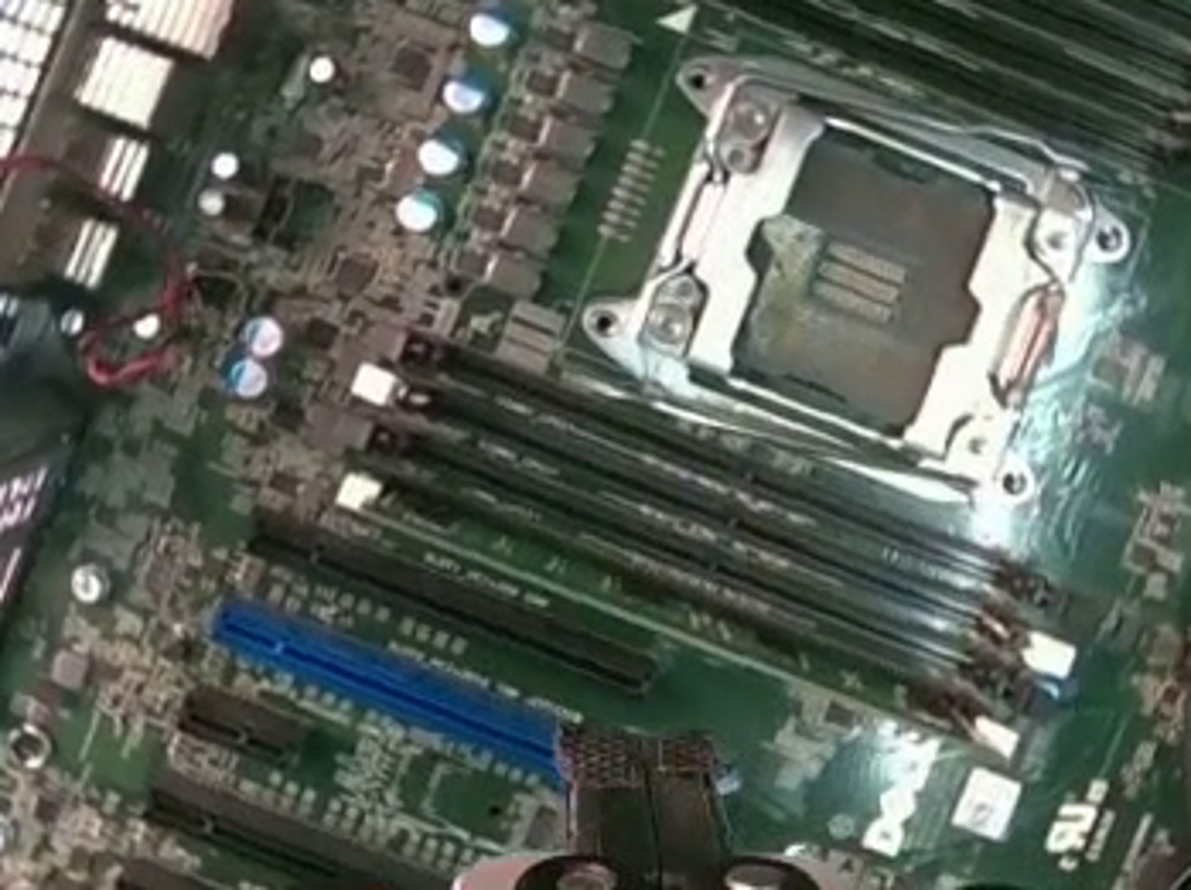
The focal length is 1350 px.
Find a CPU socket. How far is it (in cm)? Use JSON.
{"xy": [865, 274], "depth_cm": 28.6}
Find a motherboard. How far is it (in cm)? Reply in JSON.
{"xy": [790, 281], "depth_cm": 28.6}
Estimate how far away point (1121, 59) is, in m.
0.287
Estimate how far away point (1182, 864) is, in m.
0.273
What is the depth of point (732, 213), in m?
0.282
